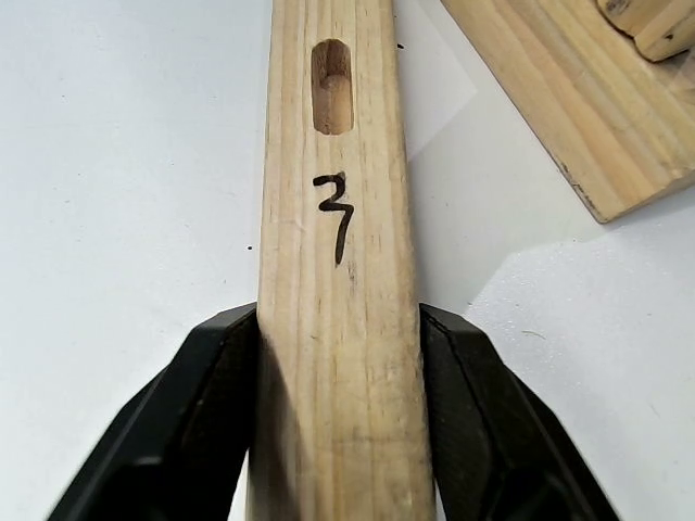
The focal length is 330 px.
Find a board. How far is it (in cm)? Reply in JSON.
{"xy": [341, 447], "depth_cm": 6.9}
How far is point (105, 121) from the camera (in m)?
0.13
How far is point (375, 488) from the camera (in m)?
0.07
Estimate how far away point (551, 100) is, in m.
0.11
